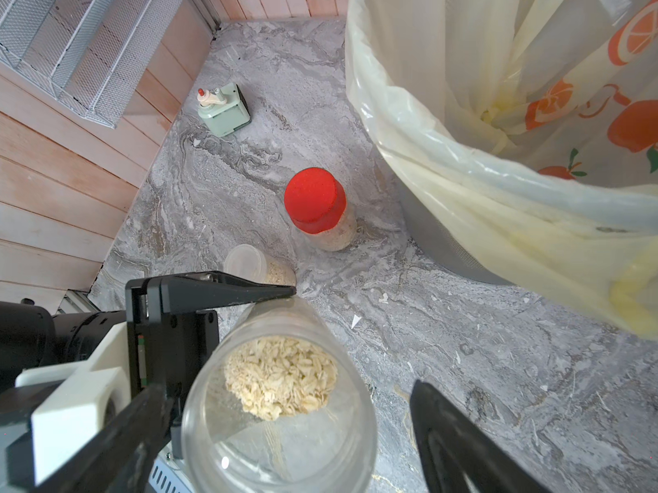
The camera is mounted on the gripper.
Query: Out of the point at (604, 229) and the point at (386, 397), which is closer in?
Result: It's the point at (604, 229).
Query: Give the range difference of the point at (284, 22) relative to the point at (344, 226).
Result: It's 0.233 m farther away.
Query: Is the separation between the point at (198, 36) and the camera under 0.3 m? Answer yes or no.
Result: no
Query: What's the depth of the point at (511, 373) in this frame?
Result: Close to 0.345 m.
Query: What depth would a depth sensor at the camera report for the point at (237, 215)?
Result: The camera is 0.496 m from the point at (237, 215).
